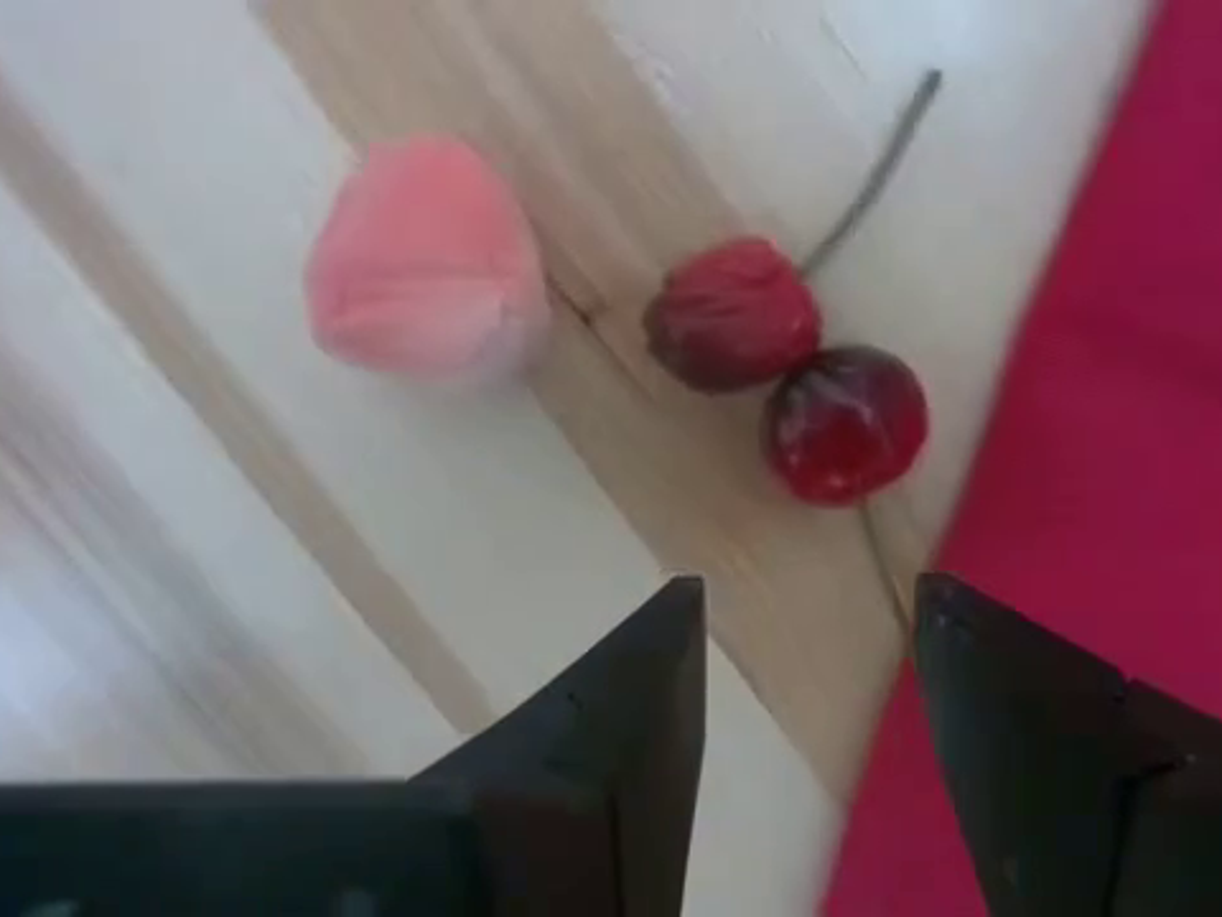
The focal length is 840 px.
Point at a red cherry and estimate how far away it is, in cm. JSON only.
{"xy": [846, 408], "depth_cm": 10.6}
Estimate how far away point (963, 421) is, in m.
0.118
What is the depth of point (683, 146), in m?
0.110
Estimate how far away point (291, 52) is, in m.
0.108
